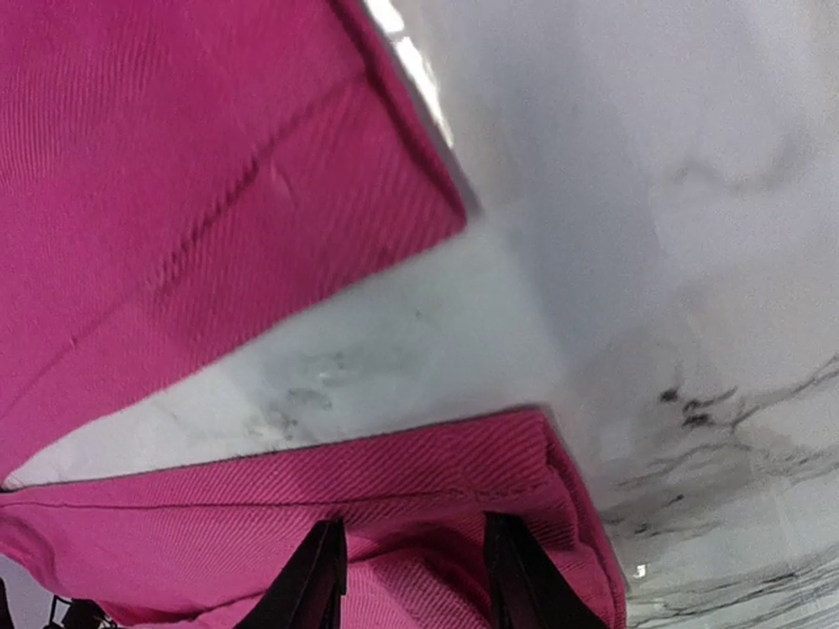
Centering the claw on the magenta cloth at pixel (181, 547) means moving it 9.4 centimetres left and 6.5 centimetres down.
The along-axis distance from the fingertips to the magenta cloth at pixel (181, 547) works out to 3.3 centimetres.
